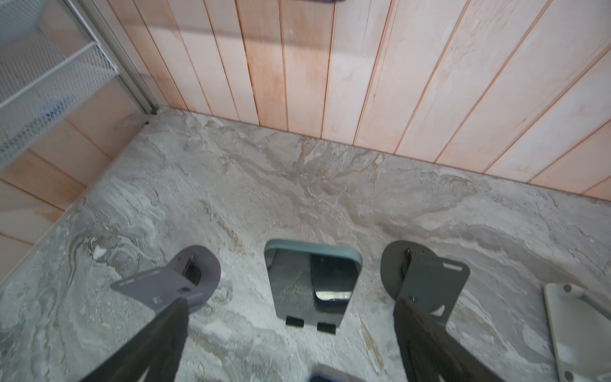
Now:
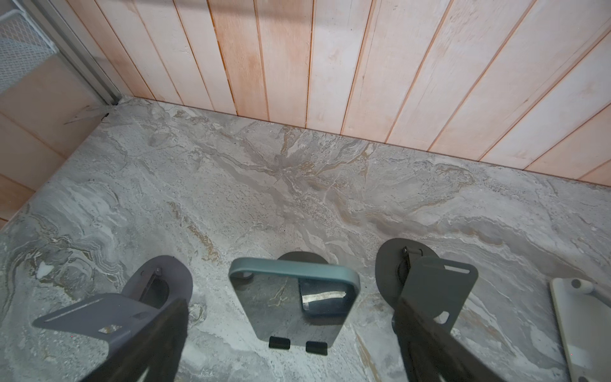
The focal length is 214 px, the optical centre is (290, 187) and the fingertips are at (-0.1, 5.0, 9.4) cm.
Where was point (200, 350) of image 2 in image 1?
[226, 325]
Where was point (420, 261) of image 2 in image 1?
[419, 257]
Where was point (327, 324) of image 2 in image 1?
[336, 312]
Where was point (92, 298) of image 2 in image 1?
[150, 271]
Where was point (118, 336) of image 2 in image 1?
[163, 307]
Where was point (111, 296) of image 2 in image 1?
[166, 269]
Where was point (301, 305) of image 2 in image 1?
[313, 293]
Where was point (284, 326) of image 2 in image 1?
[298, 311]
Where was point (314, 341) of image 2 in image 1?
[325, 323]
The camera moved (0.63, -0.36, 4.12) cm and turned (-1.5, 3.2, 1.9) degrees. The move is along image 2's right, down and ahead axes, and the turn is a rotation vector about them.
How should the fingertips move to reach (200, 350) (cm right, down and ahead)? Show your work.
In image 1: (226, 325)
Lens distortion: small
Without the rotation = (226, 325) rotated by (1.5, -3.2, -1.9) degrees = (219, 322)
Shift in y = 322 - 350 = -28 px
Pixels from centre = 322 - 187 = 135 px
Depth = (focal length * move down - pixels from centre * move ahead) / shift = (214 * (-0.36) - 135 * 4.12) / (-28) = (-77.04 - 556.2) / (-28) = -633.24 / (-28) = 22.6 cm
Right of the camera ≈ -9.5 cm
Down from the camera ≈ 16.2 cm
From the fingertips = (right, down, depth) - fingertips = (-9.5, 16.2, 22.6) - (-0.1, 5.0, 9.4) = (-9.4, 11.2, 13.2) cm
Would the fingertips close on that exact spot? no
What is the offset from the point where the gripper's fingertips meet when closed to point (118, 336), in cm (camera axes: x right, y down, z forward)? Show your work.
In image 1: (163, 307)
Lens distortion: small
Without the rotation = (163, 307) rotated by (1.5, -3.2, -1.9) degrees = (152, 308)
Shift in x = 152 - 118 = 34 px
Pixels from centre = 152 - 290 = -138 px
Depth = (focal length * move right - pixels from centre * move ahead) / shift = (214 * 0.63 - (-138) * 4.12) / 34 = (134.82 - (-568.56)) / 34 = 703.38 / 34 = 20.7 cm
Right of the camera ≈ -16.7 cm
Down from the camera ≈ 13.7 cm
From the fingertips = (right, down, depth) - fingertips = (-16.7, 13.7, 20.7) - (-0.1, 5.0, 9.4) = (-16.6, 8.7, 11.3) cm
Would the fingertips close on that exact spot? no
